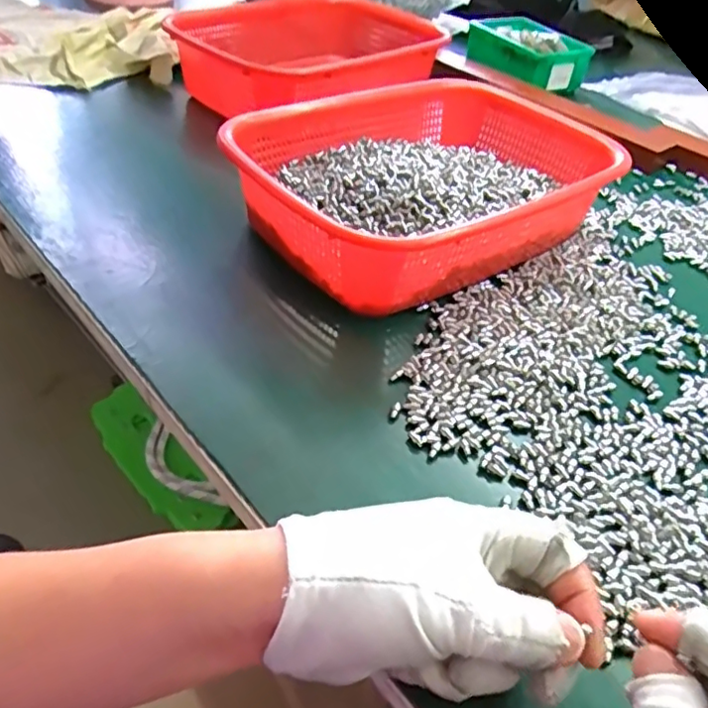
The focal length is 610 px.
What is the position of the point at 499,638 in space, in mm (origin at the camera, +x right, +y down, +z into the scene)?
(47, 92, 197)

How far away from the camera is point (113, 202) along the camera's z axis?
0.865 meters

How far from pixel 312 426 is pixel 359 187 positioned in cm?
17.6

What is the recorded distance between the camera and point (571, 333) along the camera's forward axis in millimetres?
408

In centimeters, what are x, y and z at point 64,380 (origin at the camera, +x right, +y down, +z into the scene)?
(-62.1, 5.6, 130.5)

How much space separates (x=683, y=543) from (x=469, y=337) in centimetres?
16.9

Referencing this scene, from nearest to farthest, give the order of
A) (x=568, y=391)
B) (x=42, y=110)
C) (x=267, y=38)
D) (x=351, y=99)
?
(x=568, y=391) → (x=351, y=99) → (x=42, y=110) → (x=267, y=38)

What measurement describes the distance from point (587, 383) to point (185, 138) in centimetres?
59.6

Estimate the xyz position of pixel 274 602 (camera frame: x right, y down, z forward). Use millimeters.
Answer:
(-26, 81, 197)

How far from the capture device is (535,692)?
20.8 centimetres

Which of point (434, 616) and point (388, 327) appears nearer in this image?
point (434, 616)

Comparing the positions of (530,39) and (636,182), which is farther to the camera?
(530,39)

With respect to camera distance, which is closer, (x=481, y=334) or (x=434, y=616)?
(x=434, y=616)

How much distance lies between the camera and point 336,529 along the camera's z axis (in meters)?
0.220

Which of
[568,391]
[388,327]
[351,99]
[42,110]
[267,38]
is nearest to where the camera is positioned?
[568,391]

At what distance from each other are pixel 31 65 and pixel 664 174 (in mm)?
690

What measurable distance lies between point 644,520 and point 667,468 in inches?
1.73

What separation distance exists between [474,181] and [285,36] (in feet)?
1.437

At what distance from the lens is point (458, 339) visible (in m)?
0.393

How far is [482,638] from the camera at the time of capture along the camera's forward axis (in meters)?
0.196

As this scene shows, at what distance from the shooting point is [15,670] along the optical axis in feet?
0.719

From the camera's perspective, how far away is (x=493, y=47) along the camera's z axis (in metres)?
0.786

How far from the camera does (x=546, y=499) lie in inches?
12.12
